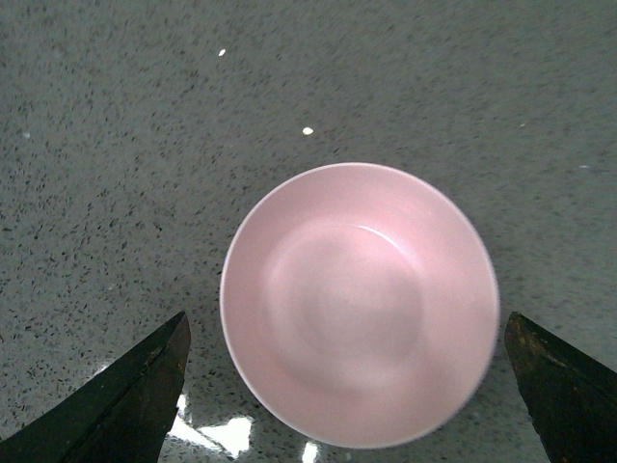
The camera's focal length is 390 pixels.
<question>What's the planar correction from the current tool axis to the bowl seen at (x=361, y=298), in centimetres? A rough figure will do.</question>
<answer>right by 2 cm, then down by 6 cm</answer>
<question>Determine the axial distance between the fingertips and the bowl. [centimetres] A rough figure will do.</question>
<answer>approximately 8 cm</answer>
